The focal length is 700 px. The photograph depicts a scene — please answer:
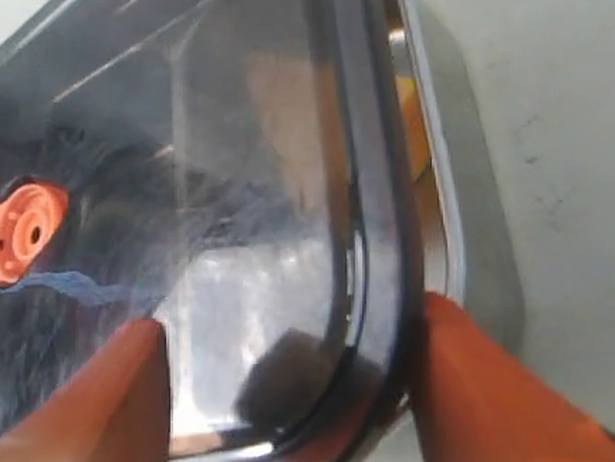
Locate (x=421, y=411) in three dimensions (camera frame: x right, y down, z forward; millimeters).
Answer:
(19, 30, 119)

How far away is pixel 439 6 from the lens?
0.231m

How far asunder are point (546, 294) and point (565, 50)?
70 mm

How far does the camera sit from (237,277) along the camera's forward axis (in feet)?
0.463

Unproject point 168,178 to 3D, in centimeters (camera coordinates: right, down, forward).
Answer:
(-3.3, -1.3, 16.6)

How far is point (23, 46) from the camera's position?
0.230 meters

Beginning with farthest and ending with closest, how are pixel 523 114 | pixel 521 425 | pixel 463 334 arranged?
pixel 523 114 → pixel 463 334 → pixel 521 425

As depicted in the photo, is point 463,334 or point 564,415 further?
point 463,334

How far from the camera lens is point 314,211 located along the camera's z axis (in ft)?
0.428

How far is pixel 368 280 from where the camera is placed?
11.6 cm

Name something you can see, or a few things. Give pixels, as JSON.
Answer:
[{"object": "cheese", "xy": [412, 121]}]

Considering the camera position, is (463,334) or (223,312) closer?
(463,334)

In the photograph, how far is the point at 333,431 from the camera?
114 mm

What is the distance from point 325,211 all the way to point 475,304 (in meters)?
0.085

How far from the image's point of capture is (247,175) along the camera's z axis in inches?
5.76

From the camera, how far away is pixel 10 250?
0.695 feet

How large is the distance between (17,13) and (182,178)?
13.44 inches
